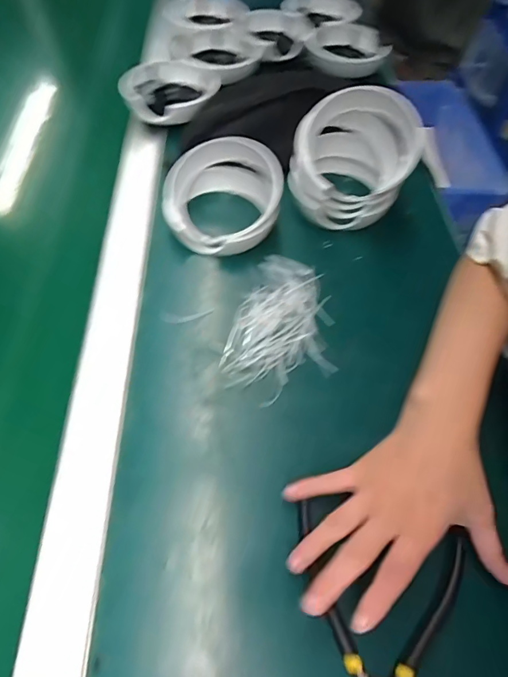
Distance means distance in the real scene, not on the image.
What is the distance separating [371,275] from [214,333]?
0.591ft

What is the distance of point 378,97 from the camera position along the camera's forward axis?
17.15 inches

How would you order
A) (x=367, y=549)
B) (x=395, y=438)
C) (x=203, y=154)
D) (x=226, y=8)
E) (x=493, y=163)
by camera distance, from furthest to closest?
(x=493, y=163) → (x=226, y=8) → (x=203, y=154) → (x=395, y=438) → (x=367, y=549)

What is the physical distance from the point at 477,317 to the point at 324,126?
0.28 metres

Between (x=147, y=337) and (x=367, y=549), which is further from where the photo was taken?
(x=147, y=337)

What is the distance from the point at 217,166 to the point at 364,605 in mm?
435

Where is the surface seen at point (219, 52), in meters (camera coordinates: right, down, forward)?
(-0.054, -0.452, 0.656)

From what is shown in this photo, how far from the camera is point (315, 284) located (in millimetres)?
426

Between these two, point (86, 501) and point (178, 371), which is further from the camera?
point (178, 371)

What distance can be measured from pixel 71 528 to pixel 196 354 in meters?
0.16

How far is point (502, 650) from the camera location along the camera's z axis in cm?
28.9

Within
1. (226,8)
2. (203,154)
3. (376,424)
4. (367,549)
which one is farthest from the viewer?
(226,8)

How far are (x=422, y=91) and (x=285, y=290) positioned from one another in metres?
0.77

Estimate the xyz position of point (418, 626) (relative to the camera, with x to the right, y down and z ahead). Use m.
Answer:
(0.105, 0.185, 0.267)

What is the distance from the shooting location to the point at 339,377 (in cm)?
36.3

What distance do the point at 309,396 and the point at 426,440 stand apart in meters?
0.10

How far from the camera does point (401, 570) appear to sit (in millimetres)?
255

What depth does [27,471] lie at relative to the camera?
3.078 feet

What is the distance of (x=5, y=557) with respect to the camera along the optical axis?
0.87 m

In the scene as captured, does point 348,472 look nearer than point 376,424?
Yes

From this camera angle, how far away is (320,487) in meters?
0.30

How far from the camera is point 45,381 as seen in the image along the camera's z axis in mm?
942

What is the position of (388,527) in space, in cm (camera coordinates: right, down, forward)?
(8.6, 12.2, 26.7)
